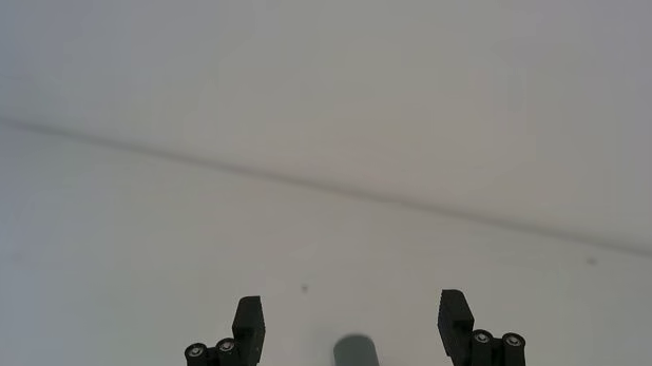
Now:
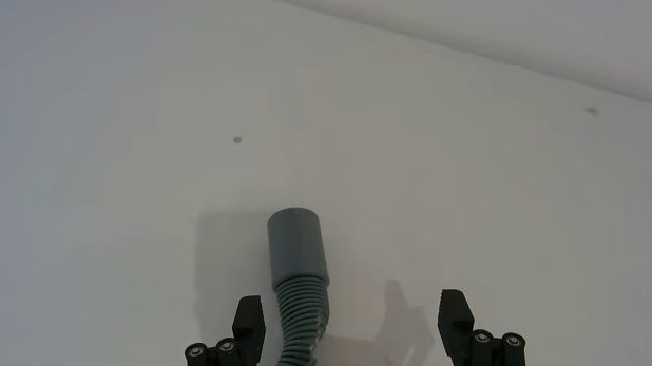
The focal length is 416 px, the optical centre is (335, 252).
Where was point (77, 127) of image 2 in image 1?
[177, 286]
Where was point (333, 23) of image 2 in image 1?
[368, 210]
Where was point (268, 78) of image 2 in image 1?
[320, 249]
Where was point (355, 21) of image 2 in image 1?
[384, 208]
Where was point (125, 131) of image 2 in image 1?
[212, 289]
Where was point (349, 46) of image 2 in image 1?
[381, 225]
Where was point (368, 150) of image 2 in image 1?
[403, 299]
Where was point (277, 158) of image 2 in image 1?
[331, 307]
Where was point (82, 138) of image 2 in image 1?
[181, 294]
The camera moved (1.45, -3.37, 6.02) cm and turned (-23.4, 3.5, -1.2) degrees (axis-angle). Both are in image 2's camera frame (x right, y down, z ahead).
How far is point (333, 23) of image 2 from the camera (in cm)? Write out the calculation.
Match in image 1: (368, 210)
Lens distortion: small
With the camera's turn undone = (368, 210) rotated by (23.4, -3.5, 1.2) degrees = (348, 21)
Shift in x = 348 - 333 = 15 px
Pixels from centre = 348 - 335 = 13 px
Depth = (focal length · move right - pixels from centre · move ahead) / shift = (416 · 1.45 - 13 · 6.02) / 15 = (603.2 - 78.26) / 15 = 524.94 / 15 = 35.0 cm
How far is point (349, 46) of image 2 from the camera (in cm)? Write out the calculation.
Match in image 1: (381, 225)
Lens distortion: small
With the camera's turn undone = (381, 225) rotated by (23.4, -3.5, 1.2) degrees = (362, 41)
Shift in x = 362 - 349 = 13 px
Pixels from centre = 362 - 335 = 27 px
Depth = (focal length · move right - pixels from centre · move ahead) / shift = (416 · 1.45 - 27 · 6.02) / 13 = (603.2 - 162.54) / 13 = 440.66 / 13 = 33.9 cm
